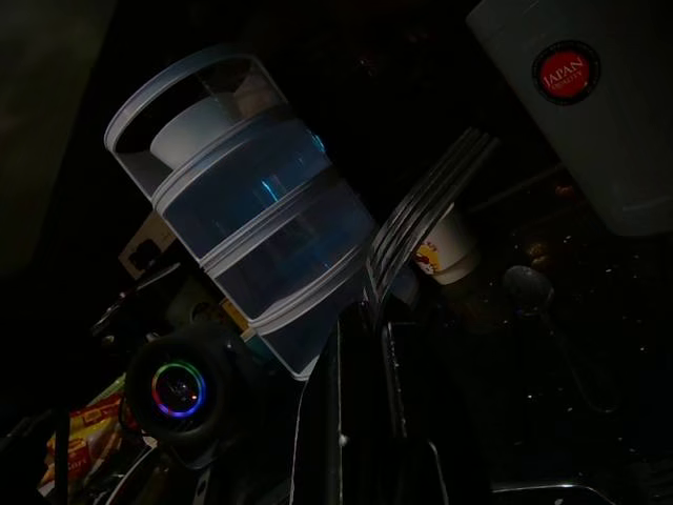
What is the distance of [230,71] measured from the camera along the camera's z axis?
0.520 m

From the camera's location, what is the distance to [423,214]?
0.306 ft

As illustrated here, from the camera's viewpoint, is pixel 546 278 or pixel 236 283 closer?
pixel 546 278

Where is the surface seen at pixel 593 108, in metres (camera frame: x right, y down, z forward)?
(0.201, -0.104, 0.325)

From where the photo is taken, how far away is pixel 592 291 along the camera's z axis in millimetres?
346

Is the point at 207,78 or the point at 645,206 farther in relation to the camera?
the point at 207,78

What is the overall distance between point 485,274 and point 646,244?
174 millimetres

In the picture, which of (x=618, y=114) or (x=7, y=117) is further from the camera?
(x=7, y=117)

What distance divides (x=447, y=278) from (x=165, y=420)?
39.6cm

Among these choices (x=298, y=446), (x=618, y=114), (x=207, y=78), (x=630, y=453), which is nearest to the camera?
(x=298, y=446)

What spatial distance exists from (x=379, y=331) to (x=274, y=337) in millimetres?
505

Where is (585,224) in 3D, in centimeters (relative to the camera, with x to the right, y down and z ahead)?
(26.6, -2.0, 44.5)

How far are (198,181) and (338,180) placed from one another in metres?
0.175

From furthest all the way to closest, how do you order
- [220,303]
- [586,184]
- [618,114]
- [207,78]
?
[220,303] > [207,78] > [586,184] > [618,114]

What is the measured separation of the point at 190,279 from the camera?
29.23 inches

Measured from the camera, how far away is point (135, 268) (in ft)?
3.353

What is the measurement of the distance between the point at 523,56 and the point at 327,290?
0.316 m

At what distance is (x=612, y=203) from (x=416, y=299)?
25.9 centimetres

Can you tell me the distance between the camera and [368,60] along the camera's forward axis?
0.551 metres

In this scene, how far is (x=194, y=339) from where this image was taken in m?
0.523

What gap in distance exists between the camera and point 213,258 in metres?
0.533

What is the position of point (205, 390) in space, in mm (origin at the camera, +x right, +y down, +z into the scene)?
(-159, 181, 516)

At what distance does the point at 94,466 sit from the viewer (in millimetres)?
814
